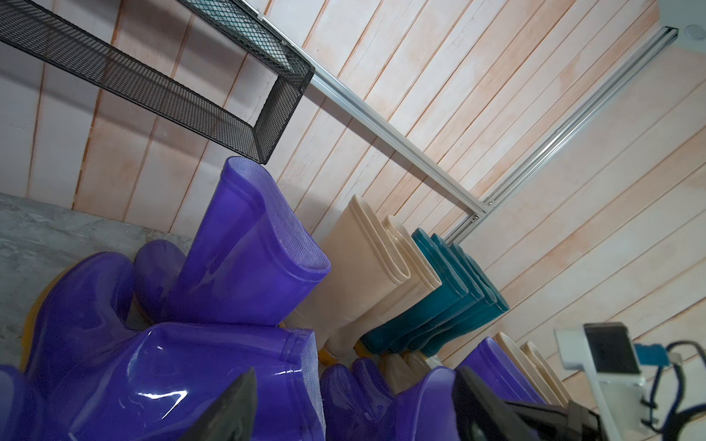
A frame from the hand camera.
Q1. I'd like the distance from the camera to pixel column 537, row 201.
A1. 76 cm.

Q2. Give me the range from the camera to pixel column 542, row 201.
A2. Close to 75 cm.

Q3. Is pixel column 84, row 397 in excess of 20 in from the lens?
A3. no

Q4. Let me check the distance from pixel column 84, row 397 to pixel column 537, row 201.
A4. Best guess: 94 cm.

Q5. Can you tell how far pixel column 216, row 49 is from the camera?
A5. That's 39 cm.

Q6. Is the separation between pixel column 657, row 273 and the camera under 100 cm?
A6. yes

